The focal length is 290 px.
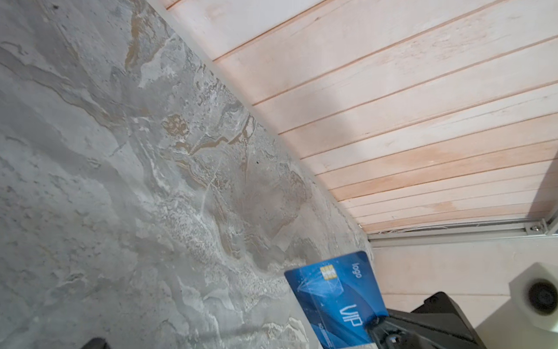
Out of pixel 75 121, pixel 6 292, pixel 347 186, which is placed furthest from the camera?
pixel 347 186

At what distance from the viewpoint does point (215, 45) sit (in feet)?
0.949

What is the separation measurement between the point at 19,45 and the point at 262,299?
0.242 meters

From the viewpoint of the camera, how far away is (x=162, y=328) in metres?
0.167

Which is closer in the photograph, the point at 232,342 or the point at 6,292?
the point at 6,292

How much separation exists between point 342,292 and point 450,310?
0.381ft

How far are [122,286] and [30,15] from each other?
5.27 inches

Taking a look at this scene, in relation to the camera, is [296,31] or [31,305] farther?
[296,31]

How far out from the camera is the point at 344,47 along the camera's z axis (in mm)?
302

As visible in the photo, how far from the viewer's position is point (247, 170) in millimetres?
287

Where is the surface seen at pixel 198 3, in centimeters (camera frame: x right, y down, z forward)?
(-7.1, -13.8, 25.1)

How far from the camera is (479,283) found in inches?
29.14

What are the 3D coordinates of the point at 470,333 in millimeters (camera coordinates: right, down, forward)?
(142, 111, 229)

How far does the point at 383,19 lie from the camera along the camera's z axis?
0.278 metres

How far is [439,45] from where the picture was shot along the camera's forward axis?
0.306 metres

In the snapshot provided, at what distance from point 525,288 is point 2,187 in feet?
1.009

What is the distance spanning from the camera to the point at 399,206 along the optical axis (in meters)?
0.678

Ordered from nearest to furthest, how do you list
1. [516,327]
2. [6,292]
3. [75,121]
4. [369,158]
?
[6,292], [75,121], [516,327], [369,158]

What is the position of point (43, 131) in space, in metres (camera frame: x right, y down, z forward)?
(-0.110, -0.019, 0.128)

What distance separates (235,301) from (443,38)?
0.298m

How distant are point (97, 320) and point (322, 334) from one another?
0.154m

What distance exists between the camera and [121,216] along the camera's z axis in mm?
156

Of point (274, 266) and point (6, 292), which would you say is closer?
point (6, 292)
